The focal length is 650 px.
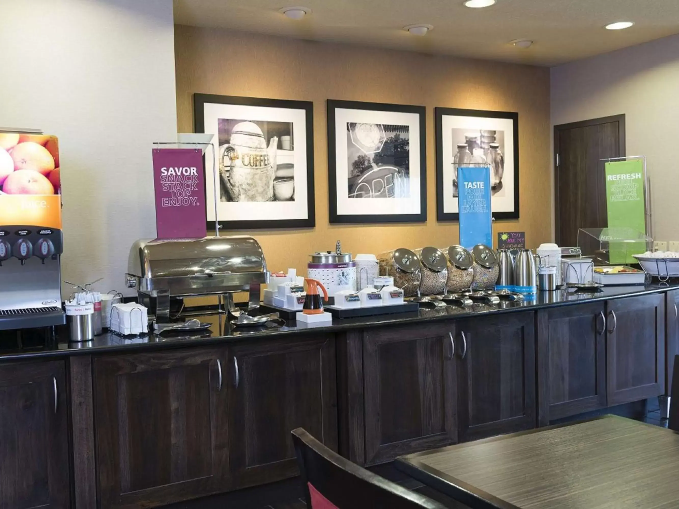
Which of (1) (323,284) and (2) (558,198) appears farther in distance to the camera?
(2) (558,198)

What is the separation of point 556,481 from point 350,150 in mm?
4193

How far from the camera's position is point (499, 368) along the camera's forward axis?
356cm

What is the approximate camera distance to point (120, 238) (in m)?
3.68

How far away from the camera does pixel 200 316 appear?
3500 millimetres

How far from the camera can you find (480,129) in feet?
19.9

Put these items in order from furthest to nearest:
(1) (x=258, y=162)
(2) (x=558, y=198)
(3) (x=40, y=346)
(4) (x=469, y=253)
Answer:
(2) (x=558, y=198) → (1) (x=258, y=162) → (4) (x=469, y=253) → (3) (x=40, y=346)

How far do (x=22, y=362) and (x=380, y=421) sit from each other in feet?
5.38

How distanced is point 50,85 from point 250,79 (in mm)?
1766

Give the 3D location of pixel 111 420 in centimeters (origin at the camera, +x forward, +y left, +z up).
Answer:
(269, 95, -69)

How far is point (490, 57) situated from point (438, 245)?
1.80 metres

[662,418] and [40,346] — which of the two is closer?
[40,346]

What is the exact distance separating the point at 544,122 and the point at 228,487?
495 centimetres

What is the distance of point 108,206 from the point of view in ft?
11.9

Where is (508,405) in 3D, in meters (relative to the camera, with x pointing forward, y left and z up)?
(3.60, -0.94, -0.84)

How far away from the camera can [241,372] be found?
2.93 meters

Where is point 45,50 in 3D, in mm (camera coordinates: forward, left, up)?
(3457, 1575, 1091)

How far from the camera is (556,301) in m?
3.76

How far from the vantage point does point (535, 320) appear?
3668mm

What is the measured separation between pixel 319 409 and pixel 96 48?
232cm

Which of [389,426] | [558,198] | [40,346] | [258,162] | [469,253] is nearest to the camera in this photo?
[40,346]

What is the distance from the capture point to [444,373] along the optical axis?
3369 millimetres
